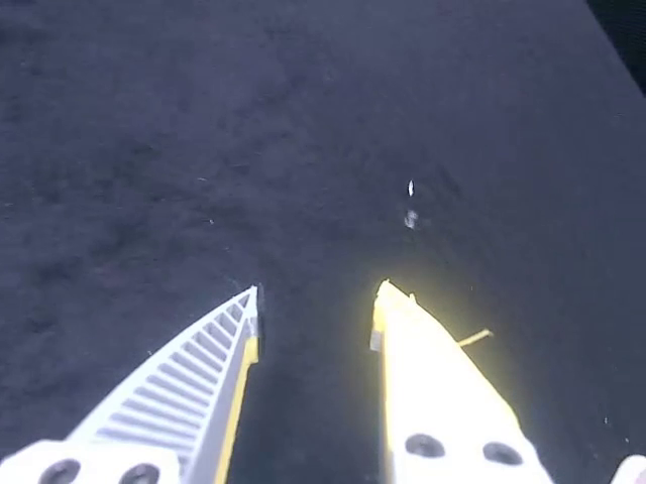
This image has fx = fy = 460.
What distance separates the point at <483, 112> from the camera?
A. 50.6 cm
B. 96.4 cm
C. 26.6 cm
C.
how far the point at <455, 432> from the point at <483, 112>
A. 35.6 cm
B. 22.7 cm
B.
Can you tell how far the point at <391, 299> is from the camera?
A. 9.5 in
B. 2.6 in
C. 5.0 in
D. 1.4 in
C.
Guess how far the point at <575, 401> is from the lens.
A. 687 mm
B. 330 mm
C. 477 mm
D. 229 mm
D.
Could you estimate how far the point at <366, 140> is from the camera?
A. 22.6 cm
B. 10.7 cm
A.
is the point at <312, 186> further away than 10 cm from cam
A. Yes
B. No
A.
